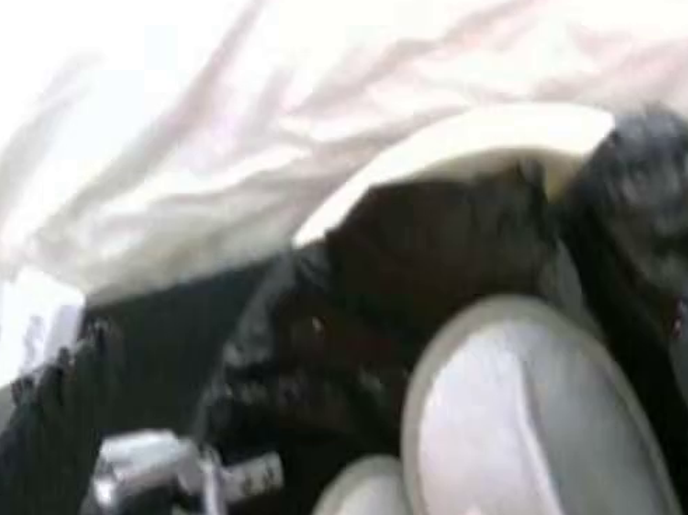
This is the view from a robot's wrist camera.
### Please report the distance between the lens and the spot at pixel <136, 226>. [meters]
0.375 metres

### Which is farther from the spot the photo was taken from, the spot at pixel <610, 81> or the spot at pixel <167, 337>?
the spot at pixel <167, 337>

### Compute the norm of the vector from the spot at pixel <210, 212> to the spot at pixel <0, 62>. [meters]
0.116 metres

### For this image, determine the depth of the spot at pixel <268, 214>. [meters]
0.362 metres

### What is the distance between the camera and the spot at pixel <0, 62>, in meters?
0.349 metres

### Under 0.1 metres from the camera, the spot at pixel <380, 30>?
no

